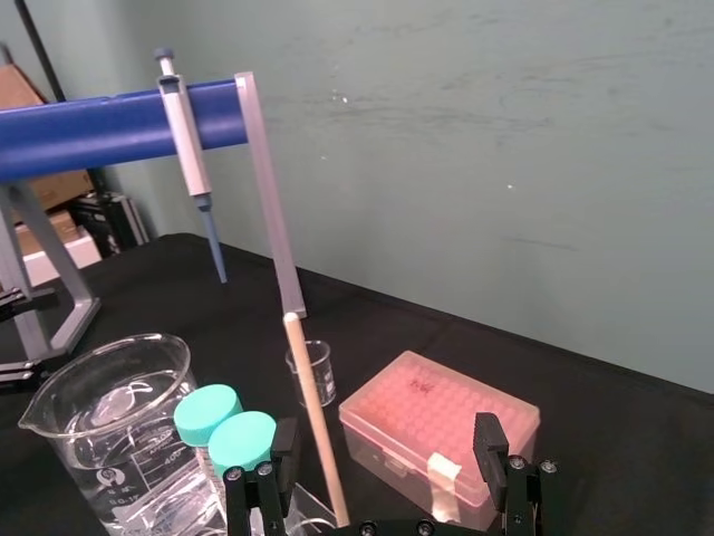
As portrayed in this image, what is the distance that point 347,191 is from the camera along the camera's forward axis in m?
0.910

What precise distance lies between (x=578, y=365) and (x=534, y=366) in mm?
38

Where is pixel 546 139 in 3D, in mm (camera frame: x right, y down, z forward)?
(260, -191, 615)

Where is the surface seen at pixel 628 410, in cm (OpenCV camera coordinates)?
(21.6, 10.9, 35.1)

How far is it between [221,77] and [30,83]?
38.12 inches

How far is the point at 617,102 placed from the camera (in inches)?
21.32

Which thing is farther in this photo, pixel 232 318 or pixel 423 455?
pixel 232 318

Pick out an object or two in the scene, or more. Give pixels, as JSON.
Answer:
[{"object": "thermometer", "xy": [311, 407]}]

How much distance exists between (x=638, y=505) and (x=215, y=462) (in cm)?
27.0

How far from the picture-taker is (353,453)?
0.338 metres

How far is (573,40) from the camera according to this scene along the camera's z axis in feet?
1.783

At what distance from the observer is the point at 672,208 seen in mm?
552

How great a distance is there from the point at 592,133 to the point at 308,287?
16.93 inches

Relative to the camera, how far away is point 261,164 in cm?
48.3

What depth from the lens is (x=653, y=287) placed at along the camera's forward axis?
60.7 centimetres

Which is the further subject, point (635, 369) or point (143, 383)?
point (635, 369)

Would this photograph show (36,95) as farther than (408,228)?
Yes

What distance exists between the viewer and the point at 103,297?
2.133ft
